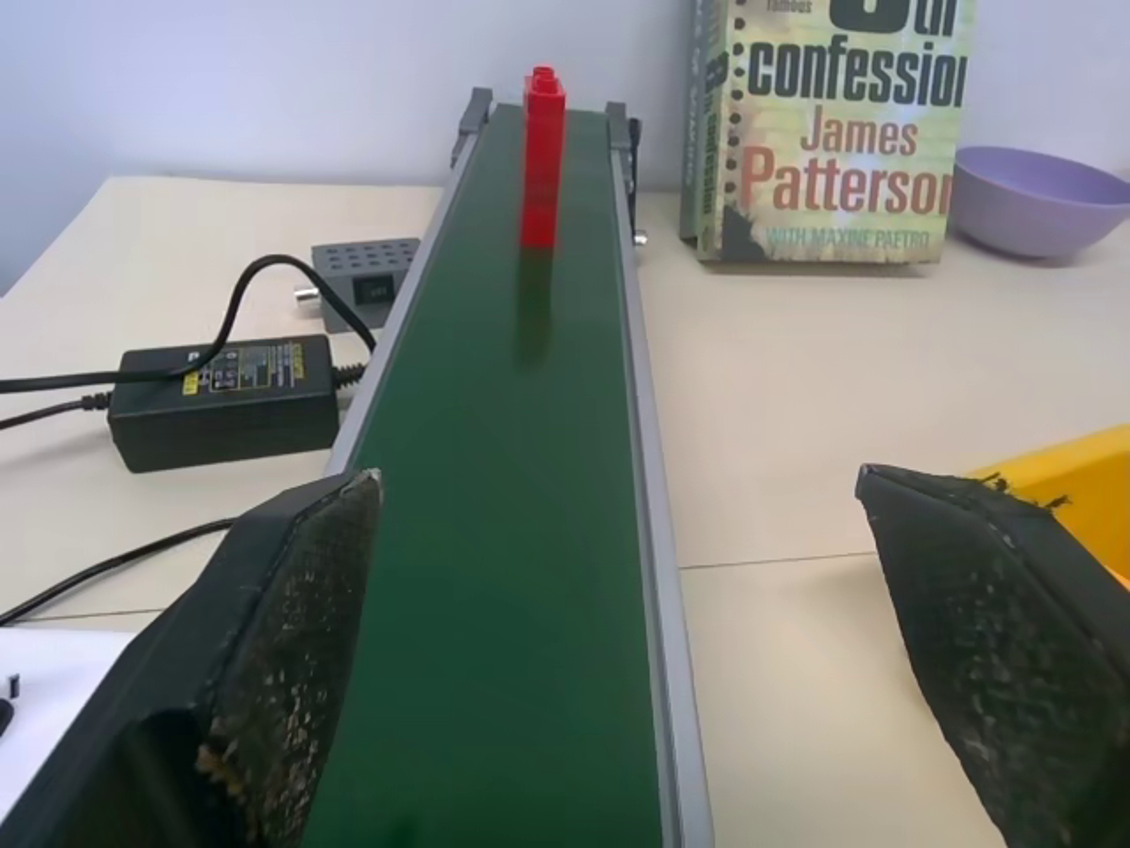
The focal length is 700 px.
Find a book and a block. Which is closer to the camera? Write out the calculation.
Book: at (825, 101), depth ≈ 45.0 cm
Block: at (366, 272), depth ≈ 37.7 cm
Depths: 37.7 < 45.0
Closer: block
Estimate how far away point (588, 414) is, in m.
0.23
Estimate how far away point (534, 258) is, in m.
0.31
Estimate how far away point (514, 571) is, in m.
0.17
